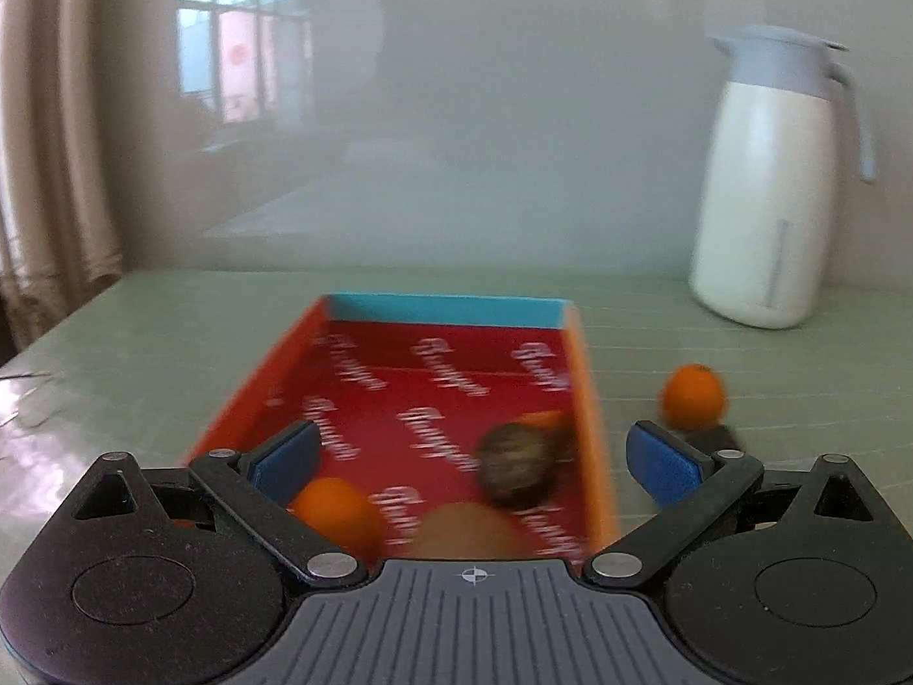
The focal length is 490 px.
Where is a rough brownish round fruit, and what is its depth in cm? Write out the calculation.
Pixel: (513, 453)
Edges: (478, 466), (555, 466)
Apparent size = 555 - 478 = 77 px
Real size ≈ 3.7 cm
Depth = focal length · real size / apparent size = 490 · 3.7 / 77 = 23.5 cm
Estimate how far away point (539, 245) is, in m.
0.512
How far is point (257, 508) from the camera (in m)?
0.073
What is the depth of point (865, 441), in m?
0.240
